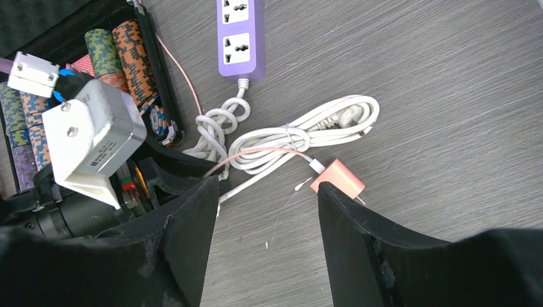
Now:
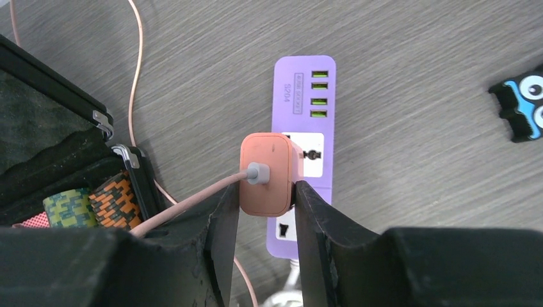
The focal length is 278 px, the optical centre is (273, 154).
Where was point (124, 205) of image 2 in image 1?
[133, 35]
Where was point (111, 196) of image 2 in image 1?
[125, 29]
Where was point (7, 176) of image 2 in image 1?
[63, 23]
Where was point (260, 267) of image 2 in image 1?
[218, 83]
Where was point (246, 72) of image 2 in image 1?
out of view
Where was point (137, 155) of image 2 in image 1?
[143, 8]
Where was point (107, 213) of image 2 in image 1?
[122, 39]
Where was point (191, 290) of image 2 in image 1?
on the gripper
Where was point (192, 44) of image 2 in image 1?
out of view
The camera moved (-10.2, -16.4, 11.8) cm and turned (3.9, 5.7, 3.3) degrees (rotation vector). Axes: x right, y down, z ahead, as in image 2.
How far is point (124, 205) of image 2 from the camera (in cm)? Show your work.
Match in image 1: (133, 35)
Lens distortion: small
Corrected for the turn = (133, 35) rotated by (-3.9, -5.7, -3.3) degrees = (94, 60)
Parallax in y = 60 - 205 = -145 px
Pixels from centre = 60 - 154 = -94 px
Depth = (focal length * move down - pixels from centre * move ahead) / parallax = (278 * (-16.4) - (-94) * 11.8) / (-145) = (-4559.2 - (-1109.2)) / (-145) = -3450 / (-145) = 23.8 cm
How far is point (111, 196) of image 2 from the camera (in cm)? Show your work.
Match in image 1: (125, 29)
Lens distortion: small
Corrected for the turn = (125, 29) rotated by (-3.9, -5.7, -3.3) degrees = (85, 54)
Parallax in y = 54 - 196 = -142 px
Pixels from centre = 54 - 154 = -100 px
Depth = (focal length * move down - pixels from centre * move ahead) / parallax = (278 * (-16.4) - (-100) * 11.8) / (-142) = (-4559.2 - (-1180)) / (-142) = -3379.2 / (-142) = 23.8 cm
